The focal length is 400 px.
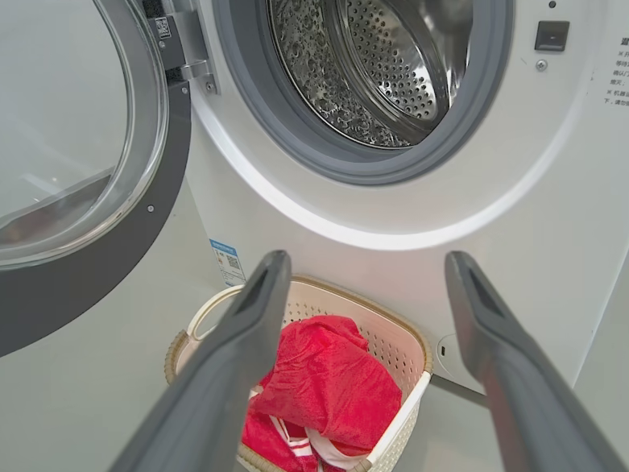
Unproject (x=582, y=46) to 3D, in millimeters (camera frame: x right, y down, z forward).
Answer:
(200, -143, 279)

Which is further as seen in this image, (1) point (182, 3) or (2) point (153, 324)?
(2) point (153, 324)

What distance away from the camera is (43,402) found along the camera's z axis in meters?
0.65

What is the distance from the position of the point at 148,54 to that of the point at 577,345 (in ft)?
1.86

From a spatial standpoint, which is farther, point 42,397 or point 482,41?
point 42,397

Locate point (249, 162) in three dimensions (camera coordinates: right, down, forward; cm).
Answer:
(-8.8, -10.1, 55.7)

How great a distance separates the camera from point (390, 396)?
17.81 inches

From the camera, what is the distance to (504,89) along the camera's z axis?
0.33 m

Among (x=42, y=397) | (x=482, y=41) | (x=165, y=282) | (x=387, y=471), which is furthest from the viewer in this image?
(x=165, y=282)

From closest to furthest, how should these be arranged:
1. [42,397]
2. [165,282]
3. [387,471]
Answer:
[387,471] → [42,397] → [165,282]

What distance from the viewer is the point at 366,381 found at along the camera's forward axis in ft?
1.40

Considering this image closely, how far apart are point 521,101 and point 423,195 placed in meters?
0.14

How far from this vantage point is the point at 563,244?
342mm

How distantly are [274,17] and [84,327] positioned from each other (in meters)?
0.67

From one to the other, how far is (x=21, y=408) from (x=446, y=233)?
2.325 ft

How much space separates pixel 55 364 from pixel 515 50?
833 millimetres

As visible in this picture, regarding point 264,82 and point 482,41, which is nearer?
point 482,41

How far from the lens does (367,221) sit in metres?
0.48

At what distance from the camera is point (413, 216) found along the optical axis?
44.2 centimetres

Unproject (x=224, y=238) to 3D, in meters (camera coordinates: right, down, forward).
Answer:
(-0.148, 0.006, 0.670)

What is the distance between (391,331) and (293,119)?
11.78 inches

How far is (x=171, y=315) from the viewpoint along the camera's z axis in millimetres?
791

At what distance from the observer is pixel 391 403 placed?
1.481 ft
